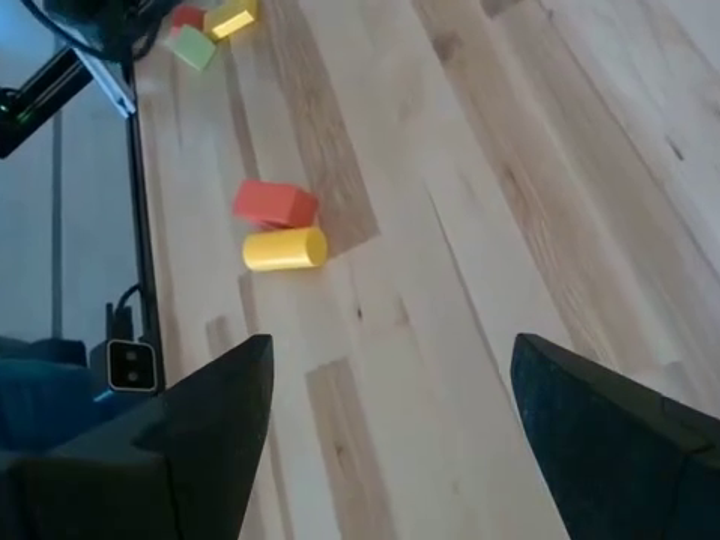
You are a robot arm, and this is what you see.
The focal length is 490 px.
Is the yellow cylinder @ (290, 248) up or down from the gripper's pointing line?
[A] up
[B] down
B
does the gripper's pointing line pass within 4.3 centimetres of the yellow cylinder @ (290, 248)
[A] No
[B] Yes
A
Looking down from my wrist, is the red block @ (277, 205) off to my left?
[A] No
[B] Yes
B
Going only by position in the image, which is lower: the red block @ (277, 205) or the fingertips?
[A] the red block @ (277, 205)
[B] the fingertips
B
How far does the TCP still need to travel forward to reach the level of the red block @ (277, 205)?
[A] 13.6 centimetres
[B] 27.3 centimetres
B
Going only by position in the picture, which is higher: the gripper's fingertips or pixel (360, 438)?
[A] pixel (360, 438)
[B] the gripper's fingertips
B
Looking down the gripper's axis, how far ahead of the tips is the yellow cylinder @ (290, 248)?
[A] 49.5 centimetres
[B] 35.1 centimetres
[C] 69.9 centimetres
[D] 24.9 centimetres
D
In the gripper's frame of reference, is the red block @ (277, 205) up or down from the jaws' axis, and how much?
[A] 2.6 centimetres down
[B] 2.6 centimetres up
A
